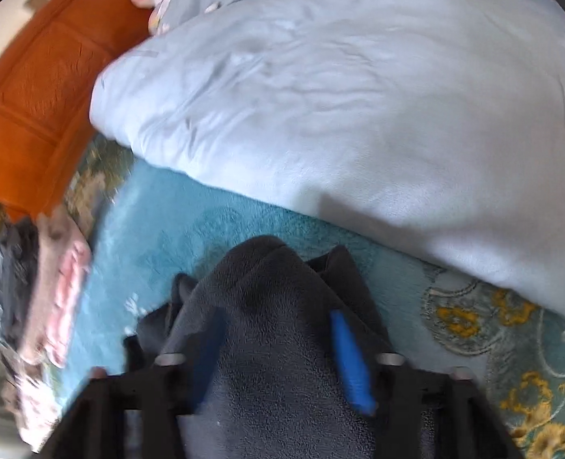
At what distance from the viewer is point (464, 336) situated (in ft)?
0.390

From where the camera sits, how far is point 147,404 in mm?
51

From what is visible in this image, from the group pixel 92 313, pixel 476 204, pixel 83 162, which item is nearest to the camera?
pixel 476 204

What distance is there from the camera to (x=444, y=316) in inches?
5.15

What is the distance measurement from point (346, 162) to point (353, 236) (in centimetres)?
5.4

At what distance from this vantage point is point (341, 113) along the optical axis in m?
0.176

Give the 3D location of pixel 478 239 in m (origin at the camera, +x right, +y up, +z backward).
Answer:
(0.115, -0.003, -0.113)

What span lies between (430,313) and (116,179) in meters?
0.535

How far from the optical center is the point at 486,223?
0.358 ft

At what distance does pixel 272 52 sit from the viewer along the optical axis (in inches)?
9.28

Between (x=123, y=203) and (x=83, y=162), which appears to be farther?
(x=83, y=162)

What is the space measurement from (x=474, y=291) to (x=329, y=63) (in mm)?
229

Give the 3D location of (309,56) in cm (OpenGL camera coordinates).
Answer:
(2.9, 18.1, -21.3)

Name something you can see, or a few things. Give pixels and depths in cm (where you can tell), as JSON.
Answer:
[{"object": "light blue duvet", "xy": [359, 111], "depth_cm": 17.0}, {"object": "orange wooden headboard", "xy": [35, 90]}]

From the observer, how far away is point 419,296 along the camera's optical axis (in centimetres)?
14.3

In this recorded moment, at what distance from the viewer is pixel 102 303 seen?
30.6 centimetres

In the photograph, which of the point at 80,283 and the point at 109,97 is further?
the point at 80,283

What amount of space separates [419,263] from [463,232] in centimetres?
4.1
